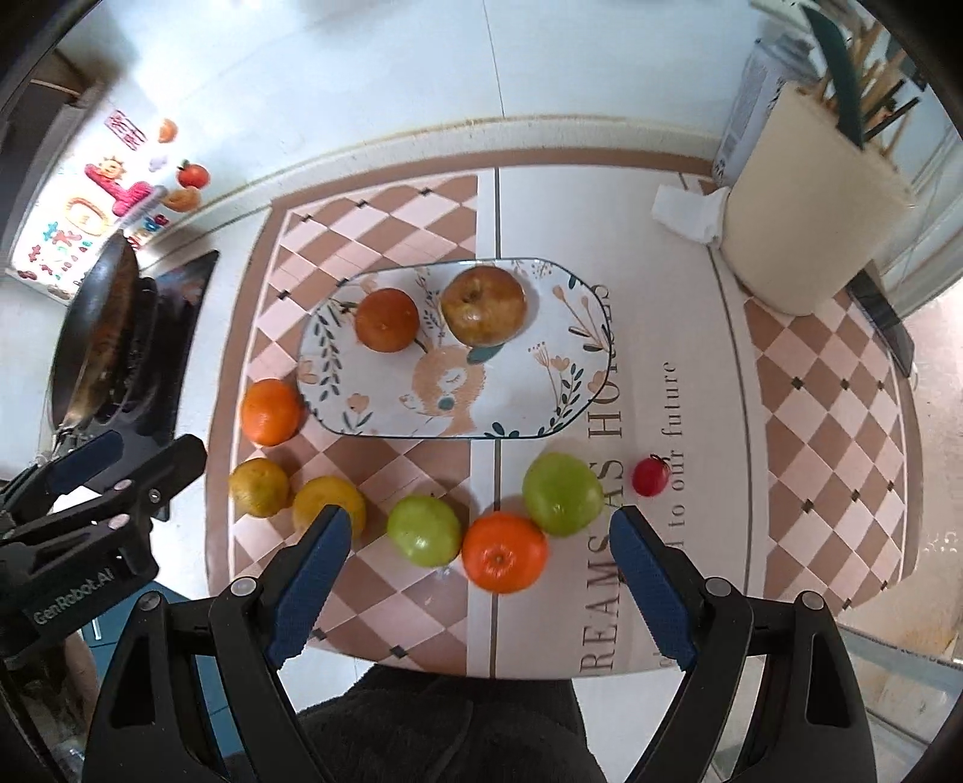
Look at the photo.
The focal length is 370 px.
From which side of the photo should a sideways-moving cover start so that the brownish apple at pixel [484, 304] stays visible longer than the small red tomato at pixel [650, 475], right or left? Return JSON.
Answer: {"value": "right"}
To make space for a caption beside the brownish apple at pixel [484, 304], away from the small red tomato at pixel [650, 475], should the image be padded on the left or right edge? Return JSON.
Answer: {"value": "left"}
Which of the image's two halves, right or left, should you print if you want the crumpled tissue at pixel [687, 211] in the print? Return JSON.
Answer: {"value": "right"}
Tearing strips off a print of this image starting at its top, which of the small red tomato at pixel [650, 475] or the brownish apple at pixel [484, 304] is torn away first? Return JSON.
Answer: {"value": "the brownish apple"}
